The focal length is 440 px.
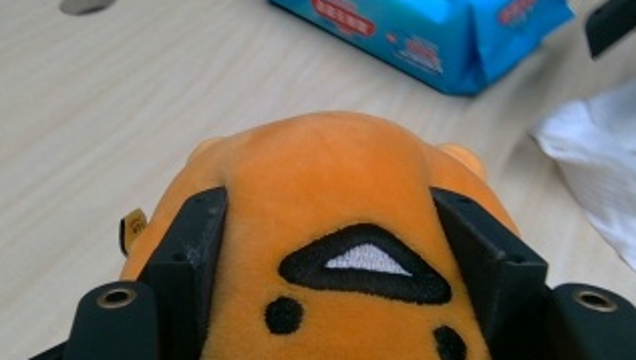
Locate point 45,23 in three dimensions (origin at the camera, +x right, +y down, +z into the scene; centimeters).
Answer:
(-22.8, -13.1, 34.8)

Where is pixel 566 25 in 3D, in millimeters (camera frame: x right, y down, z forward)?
(192, -120, 355)

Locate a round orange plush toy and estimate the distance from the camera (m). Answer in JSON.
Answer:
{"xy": [335, 212], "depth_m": 0.089}

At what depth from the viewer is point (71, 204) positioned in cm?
23.0

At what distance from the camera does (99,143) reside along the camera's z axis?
0.853 feet

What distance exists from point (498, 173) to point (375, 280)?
0.639 feet

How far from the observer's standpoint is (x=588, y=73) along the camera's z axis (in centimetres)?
31.5

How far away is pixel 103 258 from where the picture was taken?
8.22 inches

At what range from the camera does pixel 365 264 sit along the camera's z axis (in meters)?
0.082

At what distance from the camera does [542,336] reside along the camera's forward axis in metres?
0.073

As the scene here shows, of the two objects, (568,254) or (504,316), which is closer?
(504,316)

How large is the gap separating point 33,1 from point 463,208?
1.420ft

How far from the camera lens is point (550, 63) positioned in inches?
12.68

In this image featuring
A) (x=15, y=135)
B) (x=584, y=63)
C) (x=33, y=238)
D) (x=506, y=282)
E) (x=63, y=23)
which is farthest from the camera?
(x=63, y=23)

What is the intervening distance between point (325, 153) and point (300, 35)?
0.263 m

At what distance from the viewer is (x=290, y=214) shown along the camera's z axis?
89mm

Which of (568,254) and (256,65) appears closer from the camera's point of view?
(568,254)
